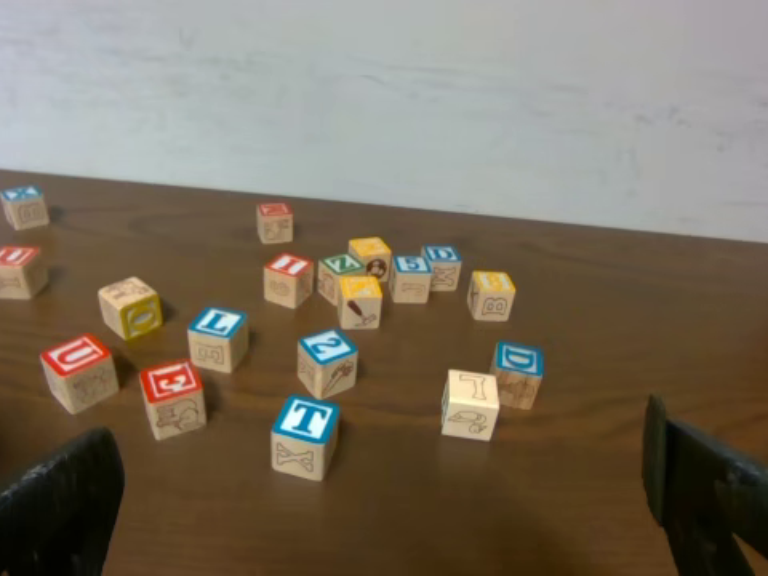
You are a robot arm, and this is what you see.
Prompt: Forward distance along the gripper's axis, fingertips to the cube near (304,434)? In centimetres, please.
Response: The axial distance from the jaws to the cube near (304,434) is 14 cm.

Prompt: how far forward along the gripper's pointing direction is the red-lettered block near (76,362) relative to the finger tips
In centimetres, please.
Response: Measured along the approach axis, the fingertips are short of the red-lettered block near (76,362) by 18 cm.

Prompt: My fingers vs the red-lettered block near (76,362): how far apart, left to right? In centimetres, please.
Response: The lateral move that lines the hand up with the red-lettered block near (76,362) is 18 cm left.

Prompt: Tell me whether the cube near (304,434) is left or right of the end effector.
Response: The cube near (304,434) is positioned to the gripper's left.

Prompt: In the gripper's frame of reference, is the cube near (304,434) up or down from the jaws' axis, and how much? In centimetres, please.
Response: In gripper coordinates, the vertical correction needed to align with the cube near (304,434) is 11 cm down.

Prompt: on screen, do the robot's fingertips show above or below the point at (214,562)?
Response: The robot's fingertips appear above the point at (214,562) in the image.

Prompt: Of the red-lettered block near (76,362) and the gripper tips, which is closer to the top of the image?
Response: The red-lettered block near (76,362) is closer to the top edge than the gripper tips.

